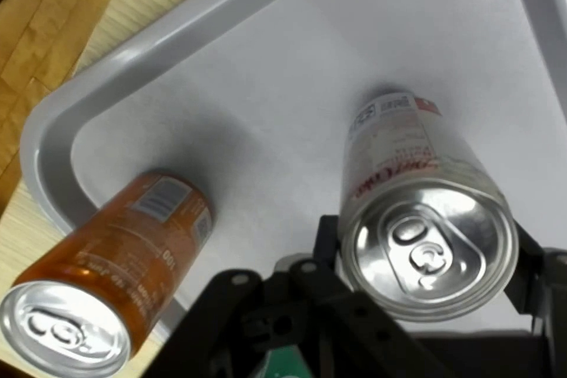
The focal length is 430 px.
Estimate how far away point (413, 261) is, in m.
0.141
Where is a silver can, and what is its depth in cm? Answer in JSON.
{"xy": [424, 218], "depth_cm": 13.5}
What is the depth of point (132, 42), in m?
0.209
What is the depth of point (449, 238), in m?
0.137
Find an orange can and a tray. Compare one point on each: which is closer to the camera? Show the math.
Orange can: at (125, 254), depth ≈ 18.5 cm
Tray: at (284, 113), depth ≈ 23.5 cm
Depths: 18.5 < 23.5
Answer: orange can
